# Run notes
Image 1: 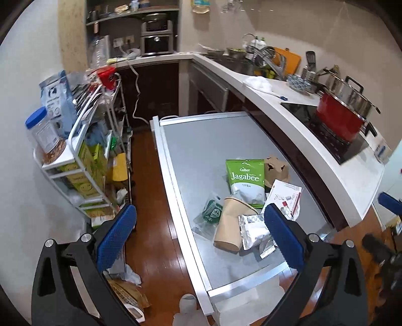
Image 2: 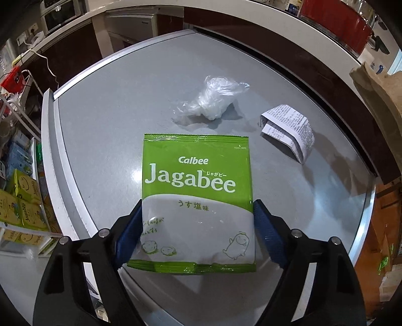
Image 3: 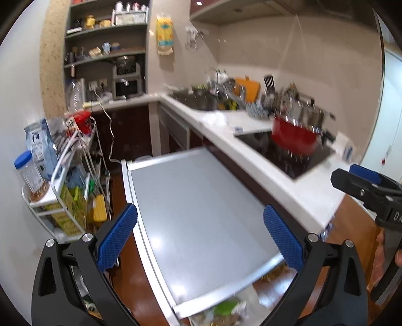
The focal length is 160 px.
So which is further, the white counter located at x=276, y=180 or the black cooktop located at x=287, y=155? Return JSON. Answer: {"value": "black cooktop"}
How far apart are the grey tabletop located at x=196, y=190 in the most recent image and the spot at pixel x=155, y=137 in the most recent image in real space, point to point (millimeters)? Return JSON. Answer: {"value_mm": 1173}
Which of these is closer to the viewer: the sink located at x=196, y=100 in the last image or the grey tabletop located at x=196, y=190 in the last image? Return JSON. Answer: {"value": "grey tabletop"}
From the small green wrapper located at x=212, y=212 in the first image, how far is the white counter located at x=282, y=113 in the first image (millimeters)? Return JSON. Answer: {"value_mm": 352}
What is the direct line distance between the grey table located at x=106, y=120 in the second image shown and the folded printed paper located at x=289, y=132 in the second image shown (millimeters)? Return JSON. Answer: {"value_mm": 205}
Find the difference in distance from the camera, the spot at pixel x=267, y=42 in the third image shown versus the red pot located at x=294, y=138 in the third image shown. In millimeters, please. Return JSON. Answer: {"value_mm": 337}
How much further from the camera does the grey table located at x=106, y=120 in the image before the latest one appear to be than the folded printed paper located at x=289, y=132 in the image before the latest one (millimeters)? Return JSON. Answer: {"value_mm": 22}
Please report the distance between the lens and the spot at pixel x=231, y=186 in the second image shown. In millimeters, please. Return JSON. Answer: {"value_mm": 111}
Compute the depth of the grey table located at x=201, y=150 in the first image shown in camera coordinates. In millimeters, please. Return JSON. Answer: {"value_mm": 444}
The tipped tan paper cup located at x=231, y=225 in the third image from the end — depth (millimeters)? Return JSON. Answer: {"value_mm": 258}
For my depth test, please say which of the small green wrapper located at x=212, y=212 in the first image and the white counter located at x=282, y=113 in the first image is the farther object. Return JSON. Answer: {"value": "white counter"}
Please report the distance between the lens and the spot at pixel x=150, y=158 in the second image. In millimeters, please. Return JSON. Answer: {"value_mm": 113}
